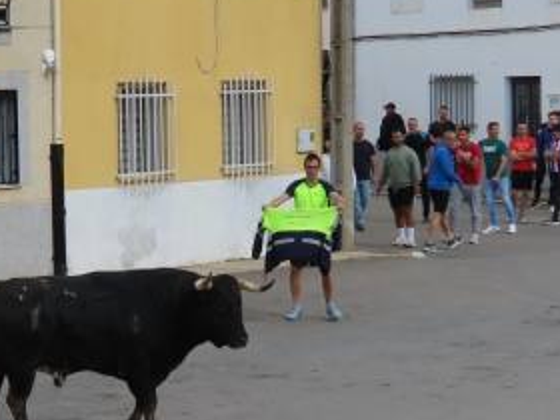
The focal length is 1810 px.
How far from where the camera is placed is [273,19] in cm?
2504

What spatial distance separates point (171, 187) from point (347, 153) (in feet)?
9.24

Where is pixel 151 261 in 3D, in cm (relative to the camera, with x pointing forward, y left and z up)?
(2305, 164, -65)

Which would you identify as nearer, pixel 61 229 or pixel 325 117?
pixel 61 229

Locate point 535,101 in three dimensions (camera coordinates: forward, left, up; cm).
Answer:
(3955, -548, 235)

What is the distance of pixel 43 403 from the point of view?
13.6 m

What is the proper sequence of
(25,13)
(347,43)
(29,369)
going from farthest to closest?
(347,43), (25,13), (29,369)

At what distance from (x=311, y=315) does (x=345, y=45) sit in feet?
22.7

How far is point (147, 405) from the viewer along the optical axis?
1158 cm

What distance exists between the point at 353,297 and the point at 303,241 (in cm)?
269

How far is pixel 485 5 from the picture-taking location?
132 feet

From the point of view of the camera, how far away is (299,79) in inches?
1006

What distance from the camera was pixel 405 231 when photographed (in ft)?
85.6

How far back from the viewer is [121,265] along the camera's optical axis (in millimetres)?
22651

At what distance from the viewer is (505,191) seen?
94.2 feet

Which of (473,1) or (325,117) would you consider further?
(473,1)

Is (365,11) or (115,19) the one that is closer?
(115,19)

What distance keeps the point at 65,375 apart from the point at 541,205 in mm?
24794

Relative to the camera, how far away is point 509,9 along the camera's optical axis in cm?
3964

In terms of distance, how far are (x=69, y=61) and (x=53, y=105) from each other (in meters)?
0.60

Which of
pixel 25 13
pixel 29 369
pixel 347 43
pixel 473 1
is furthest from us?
pixel 473 1

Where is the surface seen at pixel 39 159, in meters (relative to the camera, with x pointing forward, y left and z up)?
(21.41, 2.86, 0.60)

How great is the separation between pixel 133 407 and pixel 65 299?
226 cm
